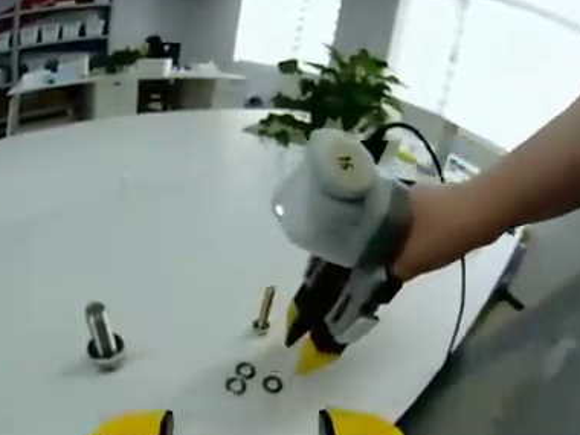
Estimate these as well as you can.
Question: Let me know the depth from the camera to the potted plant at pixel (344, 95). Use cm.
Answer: About 89.9 cm

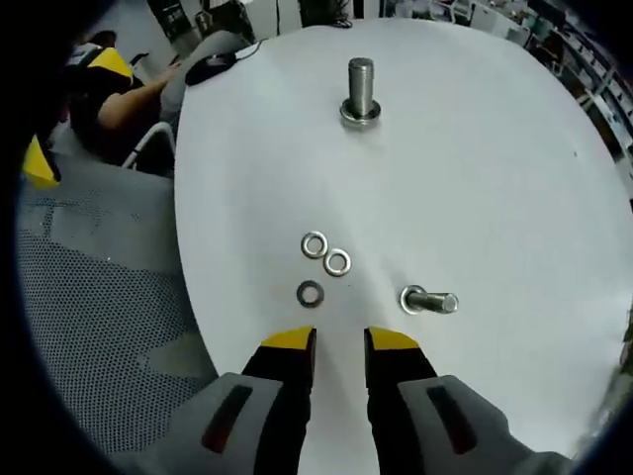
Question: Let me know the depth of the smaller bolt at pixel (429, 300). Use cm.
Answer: About 9.3 cm

